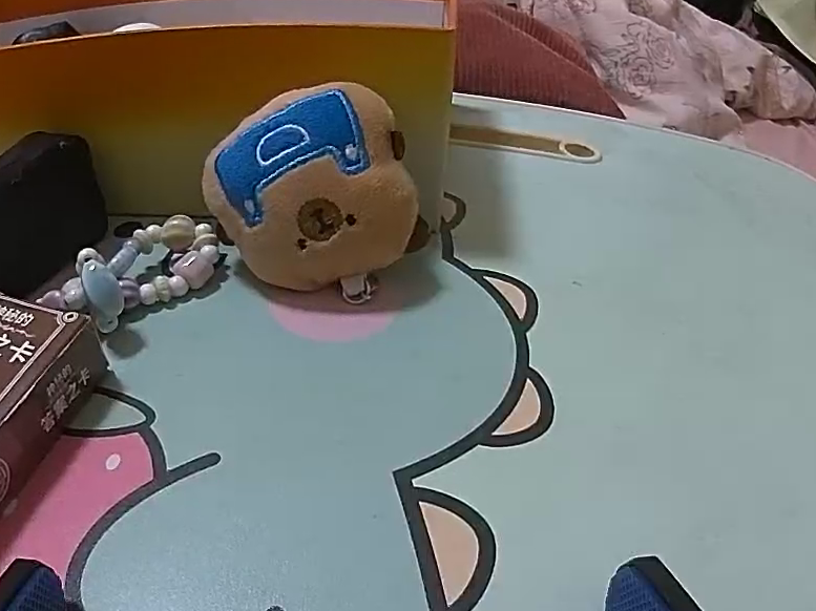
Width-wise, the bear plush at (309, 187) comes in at 5.0 cm.
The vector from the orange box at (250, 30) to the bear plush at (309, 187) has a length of 4.7 cm.
